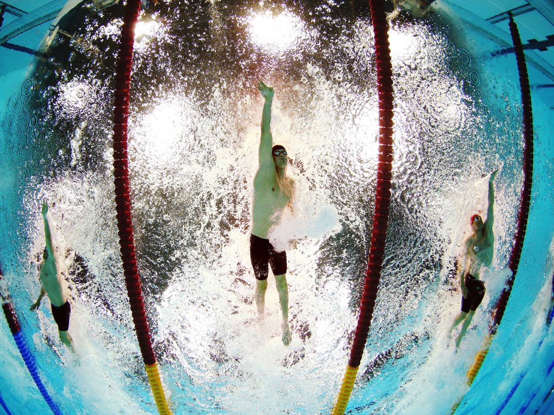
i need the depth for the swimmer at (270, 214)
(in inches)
Around 125.6 inches.

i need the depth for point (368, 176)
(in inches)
Around 121.2 inches.

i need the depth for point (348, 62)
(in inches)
Around 118.4 inches.

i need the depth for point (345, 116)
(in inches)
Around 119.6 inches.

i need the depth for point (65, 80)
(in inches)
Around 122.4 inches.

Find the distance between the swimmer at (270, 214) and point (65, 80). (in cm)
Around 203.7 centimeters.

